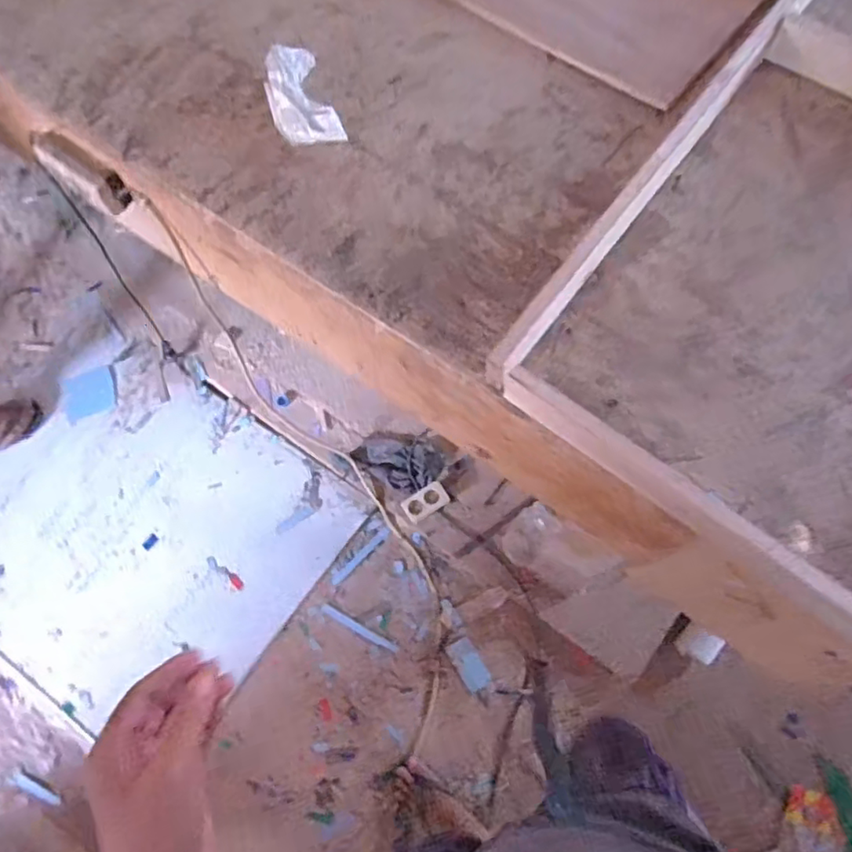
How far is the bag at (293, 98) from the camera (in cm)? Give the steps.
Opposite edges: (276, 44), (317, 145)
Real size ~ 14.2 cm
Apparent size = sqrt((317 - 276)**2 + (145 - 44)**2) = 109 px
Focal length ~ 610 px
Depth = focal length * real size / apparent size = 610 * 14.2 / 109 = 79.5 cm
